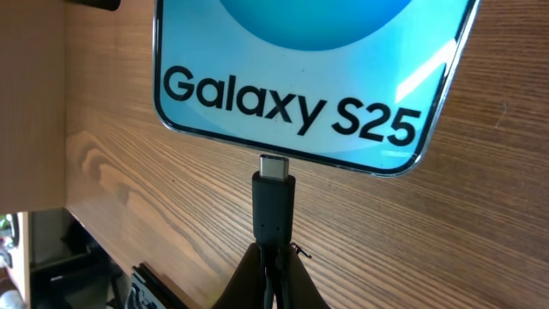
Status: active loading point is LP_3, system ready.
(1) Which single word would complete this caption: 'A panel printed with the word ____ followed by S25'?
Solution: Galaxy
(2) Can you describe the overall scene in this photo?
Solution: A light blue panel with rounded corners and dark printed lettering is seen from above a brown wood-grain surface. A slim black piece with a metallic tip points up at the panel's lower edge. Some dark, partly visible items sit around the left side and lower left corner.
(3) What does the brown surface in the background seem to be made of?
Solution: Wood, or a wood-look material
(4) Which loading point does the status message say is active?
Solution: The active loading point is LP_3.
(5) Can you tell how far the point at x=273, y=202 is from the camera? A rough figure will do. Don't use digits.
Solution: Eight centimetres
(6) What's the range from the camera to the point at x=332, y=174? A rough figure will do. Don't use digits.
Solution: Twenty-six centimetres
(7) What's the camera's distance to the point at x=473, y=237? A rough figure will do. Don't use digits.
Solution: Nineteen centimetres
